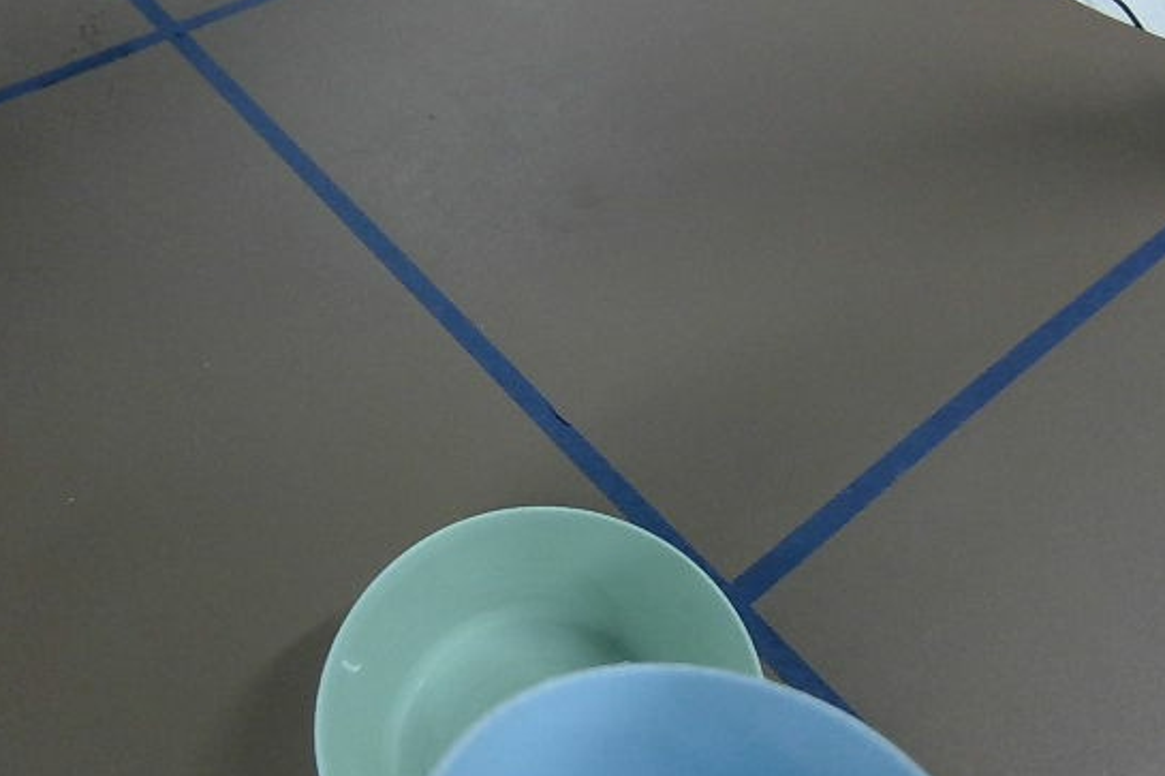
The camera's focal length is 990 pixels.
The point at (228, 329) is 0.0 centimetres above the table.
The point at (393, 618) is 2.9 centimetres above the table.
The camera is 29.3 centimetres above the table.
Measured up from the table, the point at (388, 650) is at 2.3 centimetres.
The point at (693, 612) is 3.2 centimetres above the table.
